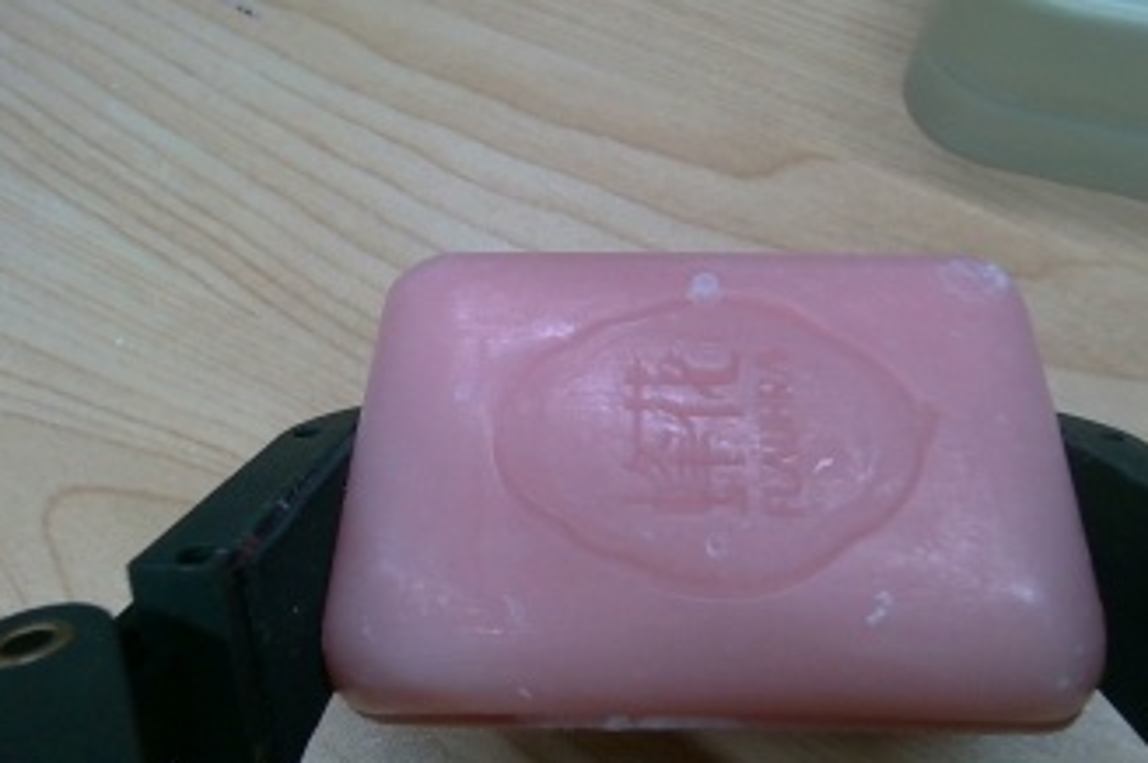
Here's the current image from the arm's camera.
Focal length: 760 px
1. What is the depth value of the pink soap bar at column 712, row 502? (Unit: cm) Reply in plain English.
Measured from the camera, the pink soap bar at column 712, row 502 is 7.2cm away.
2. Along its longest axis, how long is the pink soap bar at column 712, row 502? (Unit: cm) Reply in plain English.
Based on the photo, the length of the pink soap bar at column 712, row 502 is estimated at 7.1cm.
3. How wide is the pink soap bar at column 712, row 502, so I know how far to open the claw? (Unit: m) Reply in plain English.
The width across the pink soap bar at column 712, row 502 works out to 0.047m.
